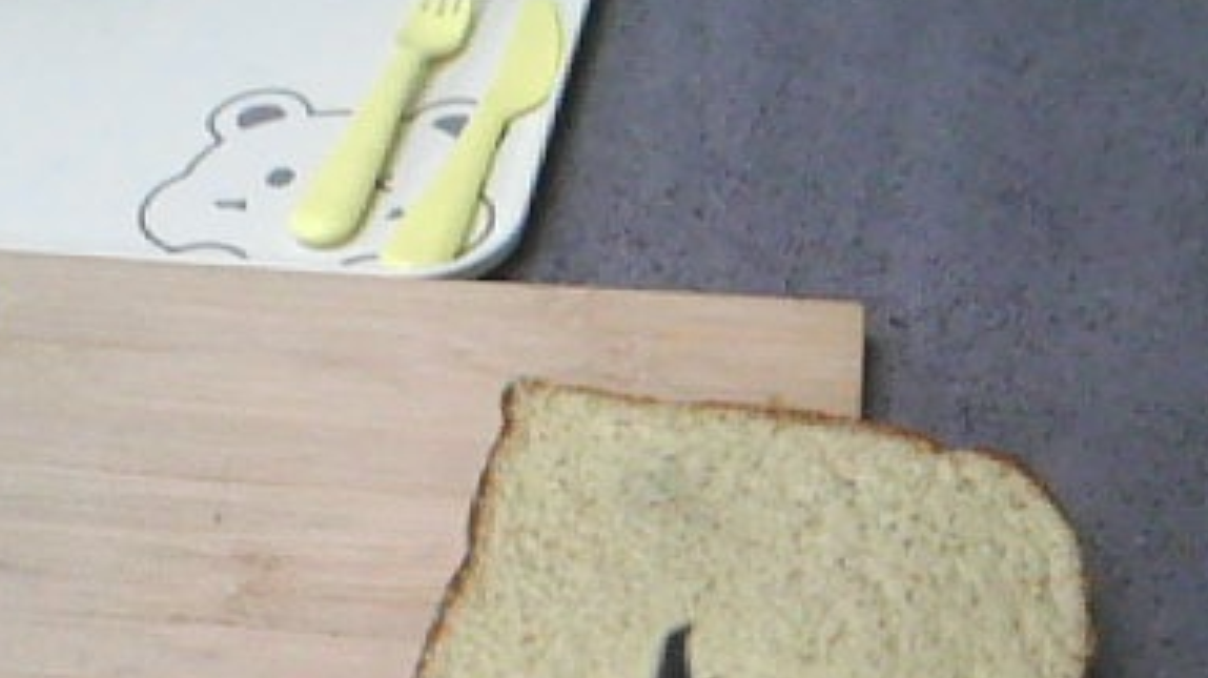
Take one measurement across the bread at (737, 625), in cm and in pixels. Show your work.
Actual span ≈ 13.8 cm
Edge pixels: (450, 592), (1086, 666)
Apparent span = √((1086 - 450)² + (666 - 592)²) = 640 px
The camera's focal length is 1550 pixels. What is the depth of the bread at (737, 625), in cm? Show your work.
Depth = focal length × actual span / apparent span = 1550 × 13.8 / 640 = 33.4 cm
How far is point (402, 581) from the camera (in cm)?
37.4
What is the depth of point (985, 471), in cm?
36.7
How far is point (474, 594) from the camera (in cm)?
34.7
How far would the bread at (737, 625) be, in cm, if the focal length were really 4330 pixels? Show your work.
Depth = focal length × actual span / apparent span = 4330 × 13.8 / 640 = 93.4 cm
